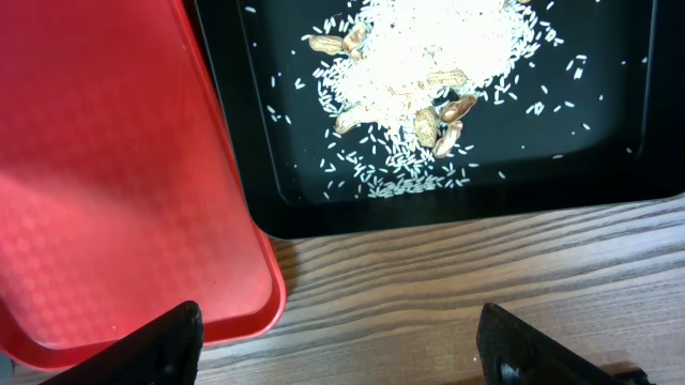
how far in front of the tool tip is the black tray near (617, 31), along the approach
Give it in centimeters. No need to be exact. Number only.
16
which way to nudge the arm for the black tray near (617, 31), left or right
right
